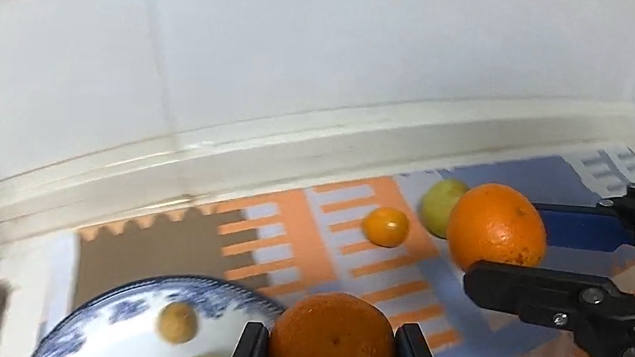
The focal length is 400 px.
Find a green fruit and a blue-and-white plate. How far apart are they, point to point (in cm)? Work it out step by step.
Green fruit: at (441, 198), depth ≈ 30.3 cm
Blue-and-white plate: at (105, 352), depth ≈ 22.5 cm
Offset across the image ≈ 26.1 cm
Depth offset = 30.3 − 22.5 = 7.8 cm
Distance = √(offset across the image² + depth offset²) = √(26.1² + 7.8²) = 27.2 cm
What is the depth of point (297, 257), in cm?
30.1
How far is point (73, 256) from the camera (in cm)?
28.9
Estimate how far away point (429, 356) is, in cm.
9.9
